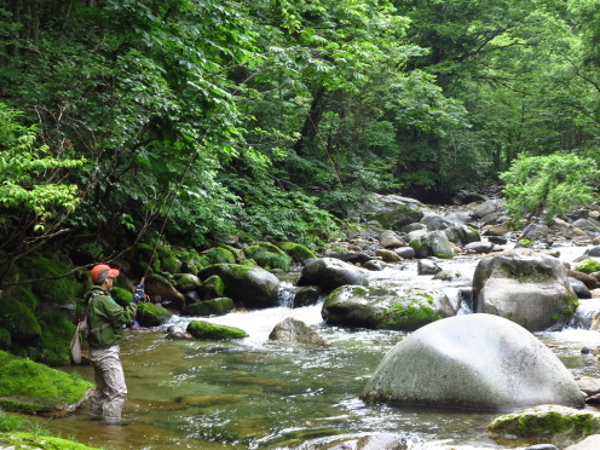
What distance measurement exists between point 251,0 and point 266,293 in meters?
6.52

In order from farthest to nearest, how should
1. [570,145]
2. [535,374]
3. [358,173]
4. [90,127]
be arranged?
1. [570,145]
2. [358,173]
3. [90,127]
4. [535,374]

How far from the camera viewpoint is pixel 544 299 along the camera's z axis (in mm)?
11958

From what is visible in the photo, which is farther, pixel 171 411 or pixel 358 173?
pixel 358 173

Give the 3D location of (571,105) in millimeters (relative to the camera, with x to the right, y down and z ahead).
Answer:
(13713, -6014, 30563)

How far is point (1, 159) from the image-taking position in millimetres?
6197

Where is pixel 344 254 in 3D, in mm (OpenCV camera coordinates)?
(1455, 974, 20070)

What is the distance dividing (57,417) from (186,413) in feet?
4.58

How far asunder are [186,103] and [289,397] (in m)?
4.14

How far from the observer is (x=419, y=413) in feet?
22.9

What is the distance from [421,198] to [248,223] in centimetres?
2046

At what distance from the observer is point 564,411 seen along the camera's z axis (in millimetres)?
5930

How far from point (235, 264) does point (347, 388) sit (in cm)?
813

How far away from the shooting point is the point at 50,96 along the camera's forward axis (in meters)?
8.52

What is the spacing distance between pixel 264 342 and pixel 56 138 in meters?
5.32

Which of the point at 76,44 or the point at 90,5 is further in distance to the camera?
the point at 90,5

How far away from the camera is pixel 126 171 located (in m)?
9.00

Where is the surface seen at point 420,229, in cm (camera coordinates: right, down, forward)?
(515, 18, 2606)

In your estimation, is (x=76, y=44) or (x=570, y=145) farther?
(x=570, y=145)

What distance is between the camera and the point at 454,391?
7.15 m

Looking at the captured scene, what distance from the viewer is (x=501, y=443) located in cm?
582

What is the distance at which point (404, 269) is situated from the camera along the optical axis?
18.6m

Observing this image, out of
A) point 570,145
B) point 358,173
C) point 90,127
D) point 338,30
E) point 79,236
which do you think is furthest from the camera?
point 570,145
